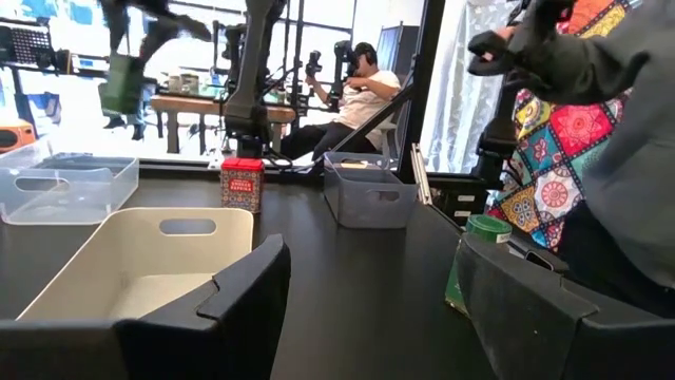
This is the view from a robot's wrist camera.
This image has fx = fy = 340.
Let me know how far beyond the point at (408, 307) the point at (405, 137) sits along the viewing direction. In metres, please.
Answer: Just about 0.400 m.
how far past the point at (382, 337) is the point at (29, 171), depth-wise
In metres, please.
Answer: It's 0.101 m deeper.
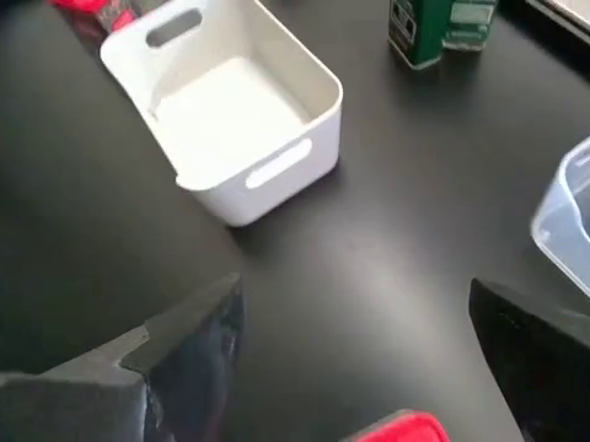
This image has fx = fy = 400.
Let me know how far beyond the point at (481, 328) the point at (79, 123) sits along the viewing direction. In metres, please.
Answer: Just about 0.343 m.
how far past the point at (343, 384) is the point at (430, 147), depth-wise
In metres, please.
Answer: It's 0.068 m deeper.
